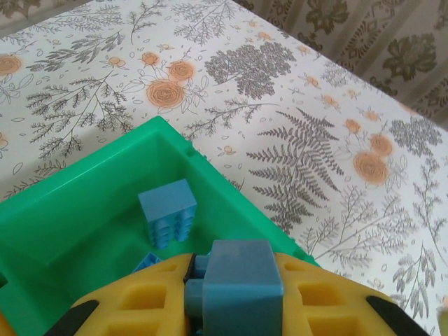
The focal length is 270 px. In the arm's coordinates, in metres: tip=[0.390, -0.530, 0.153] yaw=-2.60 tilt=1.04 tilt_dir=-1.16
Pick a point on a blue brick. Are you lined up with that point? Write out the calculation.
Blue brick: pixel (238, 276)
Where the gripper would land, going straight down: (231, 268)
Offset right in the picture: about -0.003 m
Offset up in the picture: about -0.007 m
Picture right, in the arm's axes = (cos(yaw), sin(yaw)) = (cos(-2.60), sin(-2.60)) = (-0.857, -0.516)
Picture up, in the arm's axes = (-sin(yaw), cos(yaw)) = (0.516, -0.857)
Move = offset right * picture right + offset up * picture up = -0.003 * (-0.857, -0.516) + (-0.007) * (0.516, -0.857) = (-0.001, 0.008) m
Goal = tip + move = (0.390, -0.530) + (-0.001, 0.008) = (0.389, -0.522) m
Length of the move = sqrt((-0.001)^2 + 0.008^2) = 0.008 m
Lined up (within 0.02 m)? 0.008 < 0.02, so yes
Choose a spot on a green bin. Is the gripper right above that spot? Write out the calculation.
Green bin: pixel (70, 231)
Where the gripper would land, going straight down: (231, 268)
Offset right in the picture: about -0.089 m
Offset up in the picture: about 0.042 m
Picture right, in the arm's axes = (cos(yaw), sin(yaw)) = (cos(-2.60), sin(-2.60)) = (-0.857, -0.516)
Picture up, in the arm's axes = (-sin(yaw), cos(yaw)) = (0.516, -0.857)
Move = offset right * picture right + offset up * picture up = -0.089 * (-0.857, -0.516) + 0.042 * (0.516, -0.857) = (0.098, 0.010) m
Goal = tip + move = (0.390, -0.530) + (0.098, 0.010) = (0.488, -0.520) m
Length of the move = sqrt(0.098^2 + 0.010^2) = 0.099 m
Lined up (within 0.02 m)? 0.099 >= 0.02, so no
